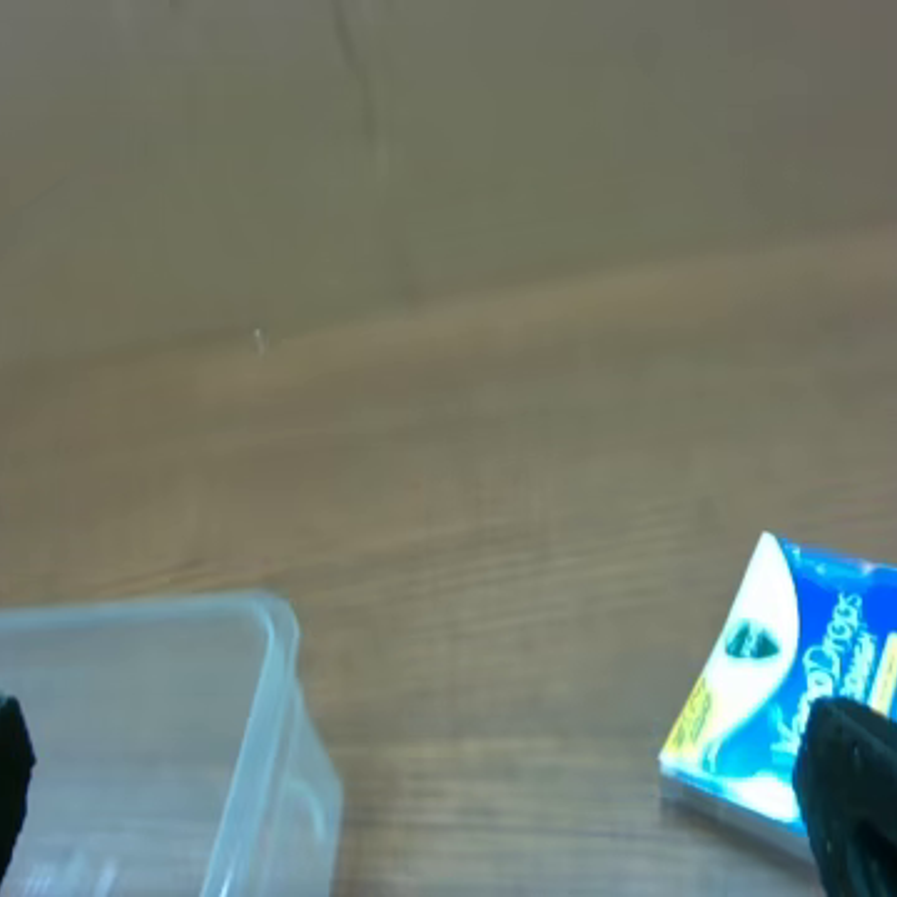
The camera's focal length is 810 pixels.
1. In 3D, how far are the fingertips from the container at pixel (185, 801)?
28 cm
